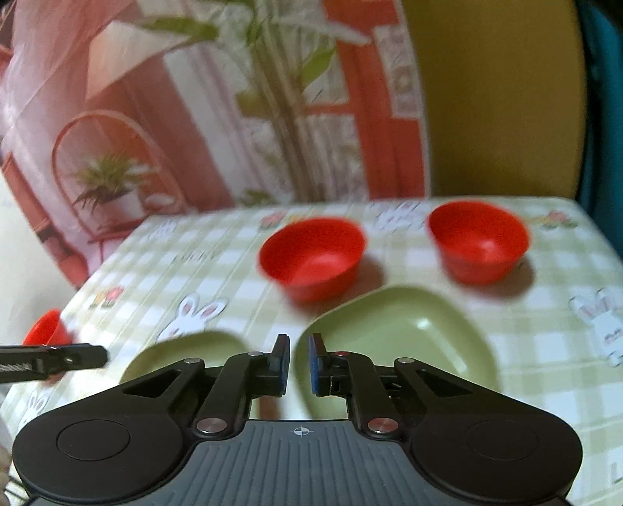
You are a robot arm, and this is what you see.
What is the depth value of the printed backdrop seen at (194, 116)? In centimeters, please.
47.2cm
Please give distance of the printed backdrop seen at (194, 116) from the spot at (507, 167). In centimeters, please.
58.1cm
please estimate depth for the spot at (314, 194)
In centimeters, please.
55.1cm
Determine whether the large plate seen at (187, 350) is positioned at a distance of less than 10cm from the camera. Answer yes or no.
No
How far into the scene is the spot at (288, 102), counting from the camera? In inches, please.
16.7in
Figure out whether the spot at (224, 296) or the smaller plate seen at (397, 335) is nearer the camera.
The smaller plate seen at (397, 335)
